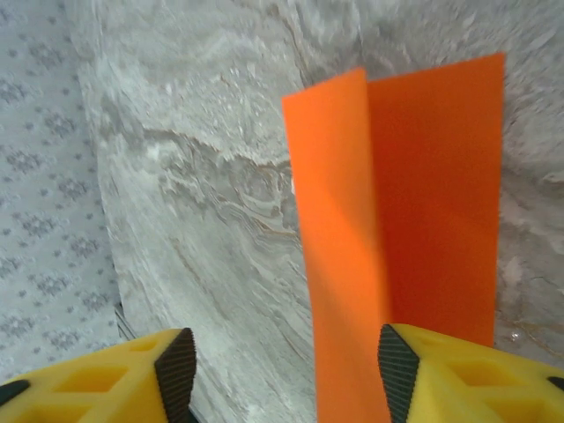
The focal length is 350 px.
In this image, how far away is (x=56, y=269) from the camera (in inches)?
25.25

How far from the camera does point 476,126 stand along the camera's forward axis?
0.11 m

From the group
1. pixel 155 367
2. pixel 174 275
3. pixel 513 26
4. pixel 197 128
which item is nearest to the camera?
pixel 155 367

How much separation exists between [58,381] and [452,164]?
12.2 centimetres

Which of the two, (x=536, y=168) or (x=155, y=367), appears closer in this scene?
(x=155, y=367)

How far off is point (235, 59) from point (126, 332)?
0.63 metres

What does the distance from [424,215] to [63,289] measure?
0.72m

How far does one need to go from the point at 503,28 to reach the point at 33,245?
734 millimetres

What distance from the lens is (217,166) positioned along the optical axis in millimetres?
259

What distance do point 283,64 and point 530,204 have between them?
131 millimetres

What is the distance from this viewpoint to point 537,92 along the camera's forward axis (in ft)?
0.33

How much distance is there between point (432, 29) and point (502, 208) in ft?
0.22

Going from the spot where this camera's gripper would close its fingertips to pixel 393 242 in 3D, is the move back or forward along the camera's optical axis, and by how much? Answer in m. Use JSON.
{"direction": "forward", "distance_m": 0.041}

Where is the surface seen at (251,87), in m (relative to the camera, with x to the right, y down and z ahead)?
(-0.019, -0.075, 0.207)

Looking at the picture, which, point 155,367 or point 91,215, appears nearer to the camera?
point 155,367

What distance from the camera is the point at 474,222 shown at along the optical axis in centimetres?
11.7

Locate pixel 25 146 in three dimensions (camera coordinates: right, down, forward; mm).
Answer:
(-443, -112, 587)

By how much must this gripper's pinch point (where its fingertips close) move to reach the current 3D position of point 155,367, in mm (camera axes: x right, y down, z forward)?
(-27, -3, -23)

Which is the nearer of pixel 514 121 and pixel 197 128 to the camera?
pixel 514 121

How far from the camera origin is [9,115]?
567 mm

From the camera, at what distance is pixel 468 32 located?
111 mm

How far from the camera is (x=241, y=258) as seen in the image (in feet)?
0.84

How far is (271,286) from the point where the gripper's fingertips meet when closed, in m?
0.14

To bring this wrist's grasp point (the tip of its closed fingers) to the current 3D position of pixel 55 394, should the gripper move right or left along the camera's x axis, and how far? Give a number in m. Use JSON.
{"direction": "left", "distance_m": 0.041}

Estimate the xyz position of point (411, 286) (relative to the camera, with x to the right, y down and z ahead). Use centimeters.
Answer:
(5.0, 3.0, 13.5)

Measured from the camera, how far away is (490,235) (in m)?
0.12

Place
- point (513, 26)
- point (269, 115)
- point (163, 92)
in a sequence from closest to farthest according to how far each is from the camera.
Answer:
point (513, 26)
point (269, 115)
point (163, 92)
